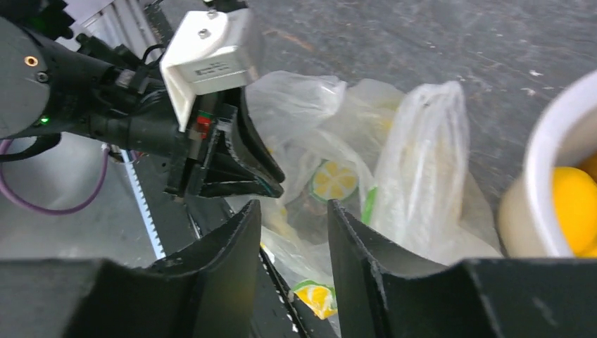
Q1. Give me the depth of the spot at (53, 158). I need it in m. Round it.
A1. 0.51 m from the camera.

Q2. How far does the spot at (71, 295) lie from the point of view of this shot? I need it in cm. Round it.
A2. Depth: 3 cm.

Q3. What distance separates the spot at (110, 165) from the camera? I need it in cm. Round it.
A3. Looks like 47 cm.

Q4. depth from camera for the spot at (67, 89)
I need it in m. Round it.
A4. About 0.16 m.

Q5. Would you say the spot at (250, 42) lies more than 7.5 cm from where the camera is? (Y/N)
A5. Y

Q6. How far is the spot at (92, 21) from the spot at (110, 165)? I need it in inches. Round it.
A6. I get 13 in.

